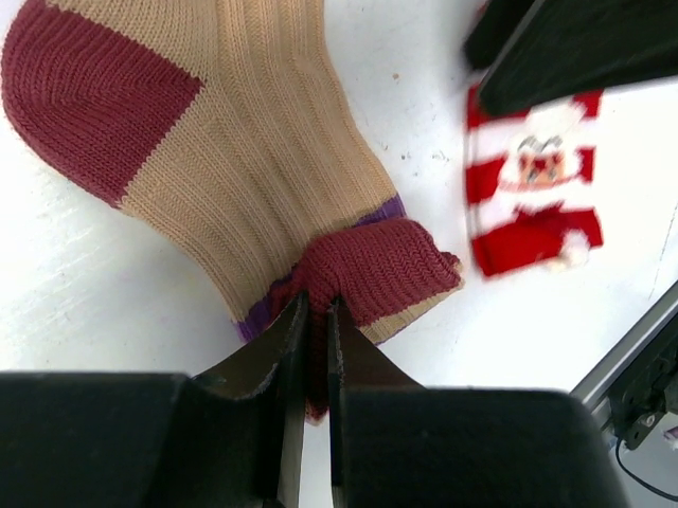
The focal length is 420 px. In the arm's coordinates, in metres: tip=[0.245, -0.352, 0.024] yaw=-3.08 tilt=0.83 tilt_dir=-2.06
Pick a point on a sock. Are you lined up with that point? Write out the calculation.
Sock: at (196, 113)
Going straight down, the gripper lands at: (302, 294)
Offset right in the picture ≈ -0.038 m
Offset up in the picture ≈ 0.064 m
Picture right, in the arm's axes = (cos(yaw), sin(yaw)) = (cos(-3.08), sin(-3.08)) = (-0.998, -0.062)
Picture up, in the arm's axes = (-sin(yaw), cos(yaw)) = (0.062, -0.998)
Move = offset right * picture right + offset up * picture up = -0.038 * (-0.998, -0.062) + 0.064 * (0.062, -0.998) = (0.042, -0.062) m
Target = tip + move = (0.245, -0.352) + (0.042, -0.062) = (0.287, -0.414) m
Distance to move = sqrt(0.042^2 + (-0.062)^2) = 0.075 m
Lined up (within 0.02 m)? 0.075 >= 0.02, so no
